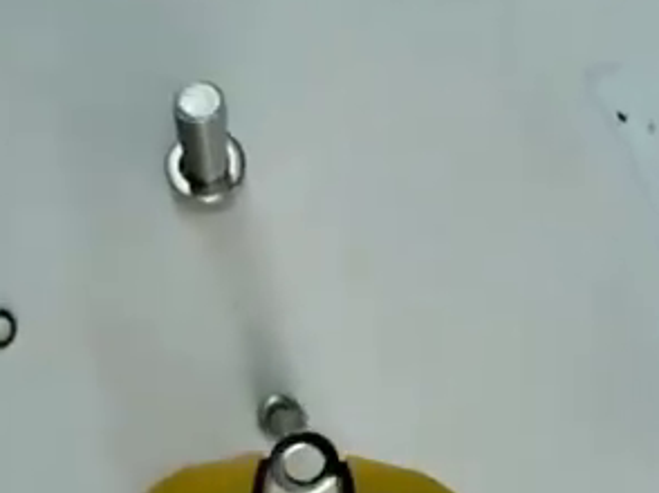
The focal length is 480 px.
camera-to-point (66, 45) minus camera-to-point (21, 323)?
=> approximately 4.6 cm
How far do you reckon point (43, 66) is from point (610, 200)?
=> approximately 35.2 cm
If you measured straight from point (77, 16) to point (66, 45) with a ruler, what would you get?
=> approximately 2.4 cm
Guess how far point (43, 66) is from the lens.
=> approximately 22.2 cm
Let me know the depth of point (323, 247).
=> approximately 22.0 cm
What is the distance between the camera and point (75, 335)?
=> approximately 18.7 cm
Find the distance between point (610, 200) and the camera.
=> approximately 26.5 cm
